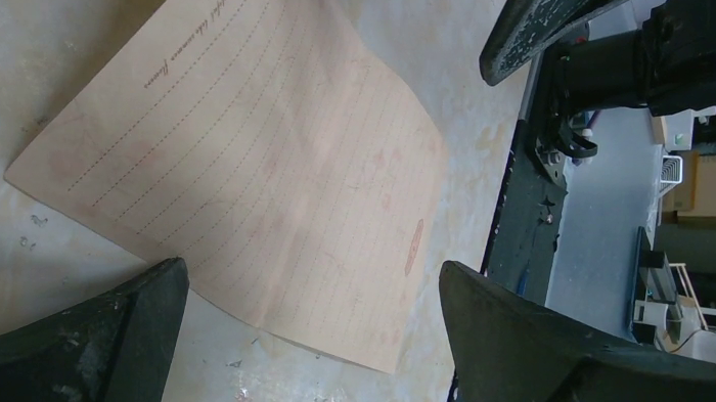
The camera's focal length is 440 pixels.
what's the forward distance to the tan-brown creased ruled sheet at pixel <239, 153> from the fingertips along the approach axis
4.8 cm.

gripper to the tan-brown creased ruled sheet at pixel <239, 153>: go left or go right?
Left.

